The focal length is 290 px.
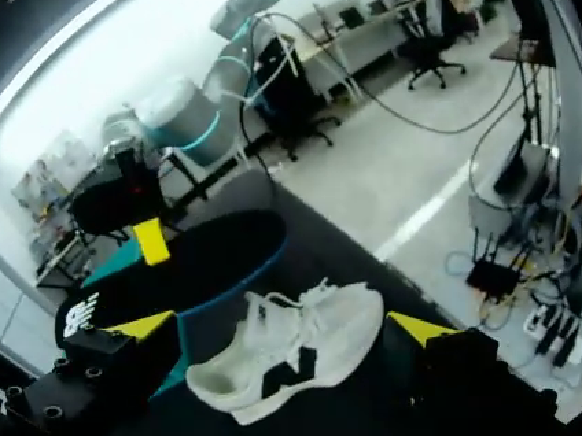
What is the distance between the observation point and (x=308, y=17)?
281.9cm

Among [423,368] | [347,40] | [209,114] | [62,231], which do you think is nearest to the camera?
[423,368]

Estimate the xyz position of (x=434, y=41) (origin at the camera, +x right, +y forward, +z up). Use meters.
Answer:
(1.389, 2.143, 1.659)

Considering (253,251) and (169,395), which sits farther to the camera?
(169,395)

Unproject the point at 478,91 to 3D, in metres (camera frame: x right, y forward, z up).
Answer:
(1.677, 2.000, 1.101)

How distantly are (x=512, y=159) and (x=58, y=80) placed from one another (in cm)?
385.7

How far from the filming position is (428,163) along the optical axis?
173.7 cm

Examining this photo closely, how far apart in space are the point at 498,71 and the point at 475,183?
5.482 feet

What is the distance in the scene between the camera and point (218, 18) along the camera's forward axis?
56.2 centimetres

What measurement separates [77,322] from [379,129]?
8.327 ft

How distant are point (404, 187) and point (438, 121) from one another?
79.7cm

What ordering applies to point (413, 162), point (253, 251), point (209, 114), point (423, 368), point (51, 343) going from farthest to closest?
point (51, 343)
point (413, 162)
point (209, 114)
point (253, 251)
point (423, 368)

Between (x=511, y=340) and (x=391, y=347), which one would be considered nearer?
(x=391, y=347)

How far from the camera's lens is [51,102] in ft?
7.262

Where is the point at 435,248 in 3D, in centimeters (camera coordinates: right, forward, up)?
(69.3, 126.4, -15.3)

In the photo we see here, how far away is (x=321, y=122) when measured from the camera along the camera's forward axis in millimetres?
2834

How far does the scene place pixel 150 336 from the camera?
8.1 centimetres

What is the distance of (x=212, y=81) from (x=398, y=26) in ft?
14.205

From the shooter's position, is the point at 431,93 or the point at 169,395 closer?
the point at 169,395

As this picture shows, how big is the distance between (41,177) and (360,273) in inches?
144.06

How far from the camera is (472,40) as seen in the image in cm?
285.5

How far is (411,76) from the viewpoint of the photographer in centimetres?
288.0

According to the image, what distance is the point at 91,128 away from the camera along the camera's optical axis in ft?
8.279
